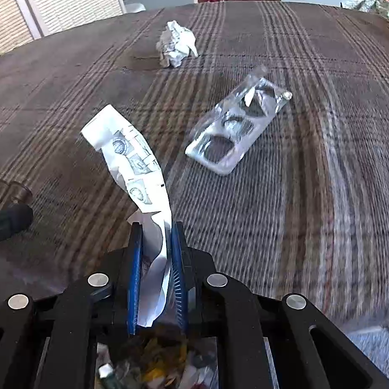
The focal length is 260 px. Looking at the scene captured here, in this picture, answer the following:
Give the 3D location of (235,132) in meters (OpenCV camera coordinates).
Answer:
(0.030, -0.044, 0.182)

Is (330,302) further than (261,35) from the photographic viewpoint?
No

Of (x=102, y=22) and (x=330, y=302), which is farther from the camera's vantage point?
(x=102, y=22)

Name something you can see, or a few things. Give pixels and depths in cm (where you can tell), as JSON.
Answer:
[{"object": "printed white paper strip", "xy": [134, 161], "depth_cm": 11.8}, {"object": "clear plastic blister tray", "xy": [239, 127]}]

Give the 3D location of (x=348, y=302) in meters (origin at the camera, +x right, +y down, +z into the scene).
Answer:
(0.080, 0.055, 0.106)

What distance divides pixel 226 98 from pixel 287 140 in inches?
2.74

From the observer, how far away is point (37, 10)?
0.546 m

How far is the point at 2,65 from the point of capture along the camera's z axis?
0.435m

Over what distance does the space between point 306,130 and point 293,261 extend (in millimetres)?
99

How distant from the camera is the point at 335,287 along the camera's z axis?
0.366 feet

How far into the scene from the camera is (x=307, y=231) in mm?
131

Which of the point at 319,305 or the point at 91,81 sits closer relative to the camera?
the point at 319,305

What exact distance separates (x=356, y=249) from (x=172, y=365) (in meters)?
0.108

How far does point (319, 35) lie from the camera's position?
27.5 centimetres

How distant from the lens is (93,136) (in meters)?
0.118

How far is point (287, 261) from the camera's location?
0.408 ft

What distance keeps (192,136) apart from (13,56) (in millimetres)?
594

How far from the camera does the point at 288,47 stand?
25.7cm
